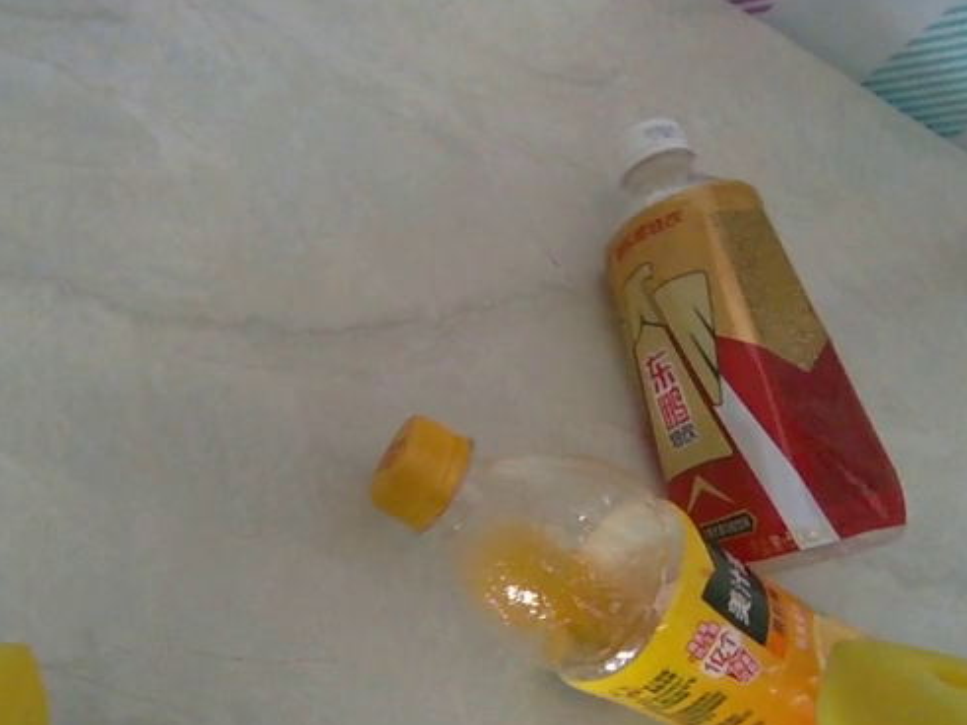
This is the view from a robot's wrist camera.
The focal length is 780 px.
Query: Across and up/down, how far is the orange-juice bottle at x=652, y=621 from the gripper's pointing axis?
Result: Right 61 mm / down 75 mm
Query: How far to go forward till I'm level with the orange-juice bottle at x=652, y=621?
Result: Around 92 mm
